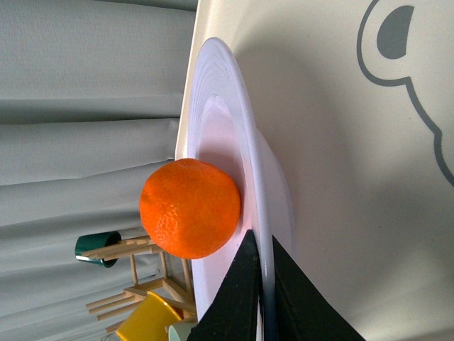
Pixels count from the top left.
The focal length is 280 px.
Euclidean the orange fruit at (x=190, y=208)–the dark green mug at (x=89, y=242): 0.494 m
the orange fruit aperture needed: 0.057 m
